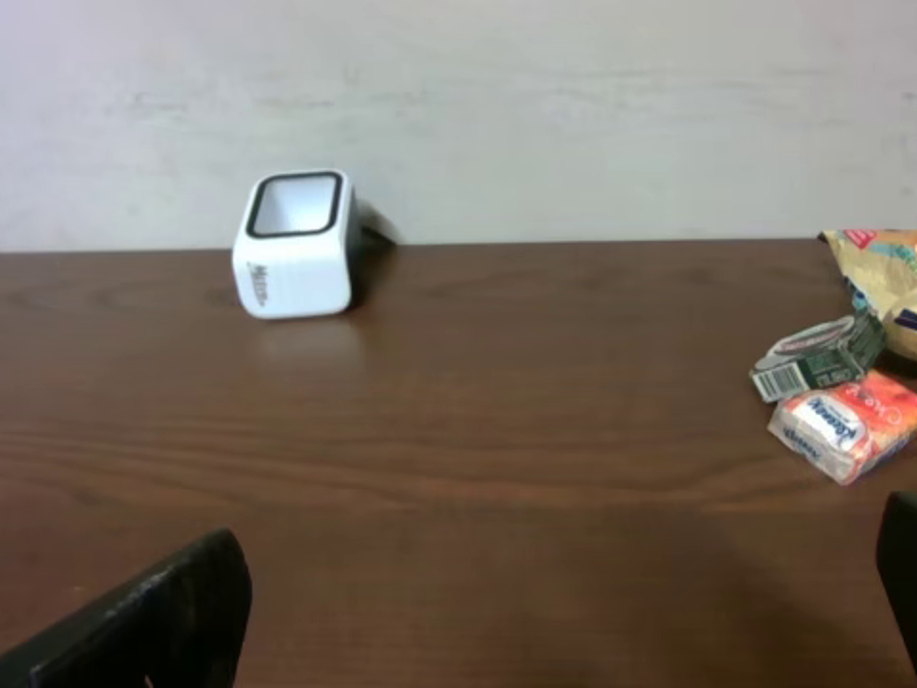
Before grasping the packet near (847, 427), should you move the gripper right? Yep.
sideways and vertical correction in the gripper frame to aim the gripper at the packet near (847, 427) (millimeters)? 158 millimeters to the right / 104 millimeters down.
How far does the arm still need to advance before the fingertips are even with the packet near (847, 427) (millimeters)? About 205 millimeters.
